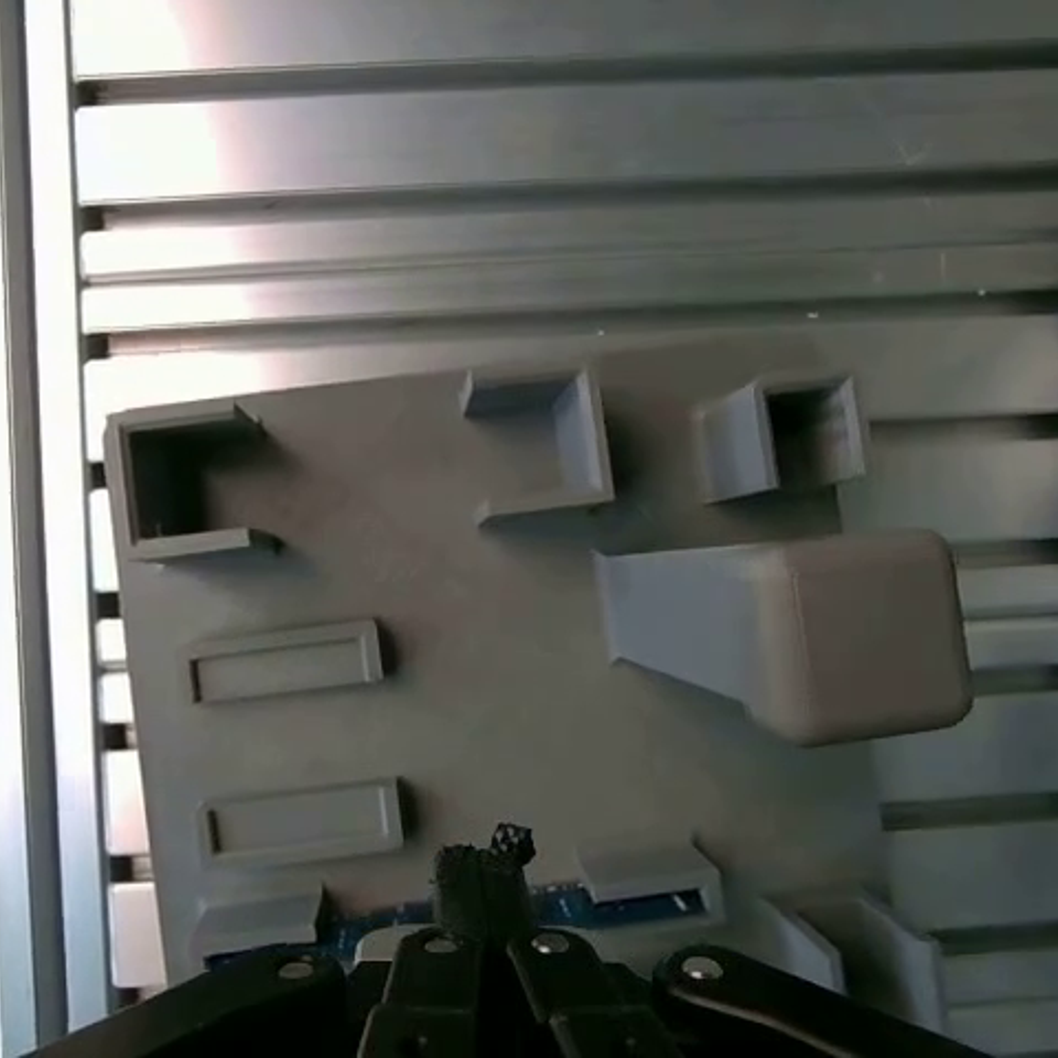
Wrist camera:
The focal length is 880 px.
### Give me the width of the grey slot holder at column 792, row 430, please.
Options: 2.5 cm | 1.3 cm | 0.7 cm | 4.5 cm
4.5 cm

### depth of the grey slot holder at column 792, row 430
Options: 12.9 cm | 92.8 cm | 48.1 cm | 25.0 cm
25.0 cm

